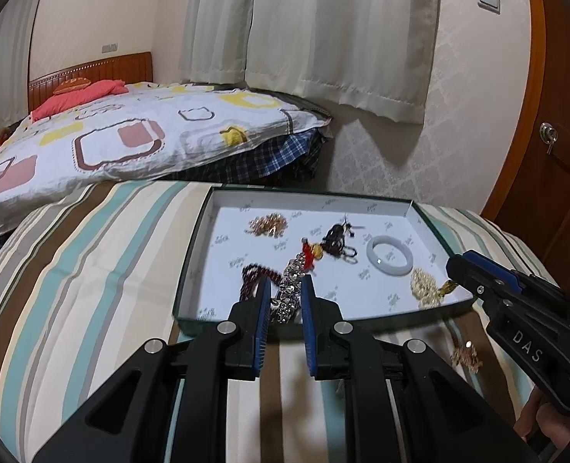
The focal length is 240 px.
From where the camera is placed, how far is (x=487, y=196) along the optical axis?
604mm

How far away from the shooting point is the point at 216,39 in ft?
2.928

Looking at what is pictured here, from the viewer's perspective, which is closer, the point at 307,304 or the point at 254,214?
the point at 307,304

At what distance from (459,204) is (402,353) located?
88.0 cm

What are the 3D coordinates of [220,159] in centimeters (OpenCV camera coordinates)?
(-18.3, -20.2, 63.0)

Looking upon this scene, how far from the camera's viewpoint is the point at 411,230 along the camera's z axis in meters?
0.348

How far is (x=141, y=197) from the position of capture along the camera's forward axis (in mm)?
335

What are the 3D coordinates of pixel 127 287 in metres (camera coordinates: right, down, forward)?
(-0.165, 0.060, 0.205)

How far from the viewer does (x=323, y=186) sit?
3.567 ft

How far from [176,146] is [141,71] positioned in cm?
211.7

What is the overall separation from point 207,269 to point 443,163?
825 millimetres

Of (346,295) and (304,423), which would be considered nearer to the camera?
(304,423)

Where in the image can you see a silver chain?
[288,297]

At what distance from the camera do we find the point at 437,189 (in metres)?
0.736

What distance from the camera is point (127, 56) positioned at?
4.733ft

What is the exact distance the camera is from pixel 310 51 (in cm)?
68.0

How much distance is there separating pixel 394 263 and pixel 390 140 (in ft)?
2.195

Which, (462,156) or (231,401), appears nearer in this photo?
(231,401)
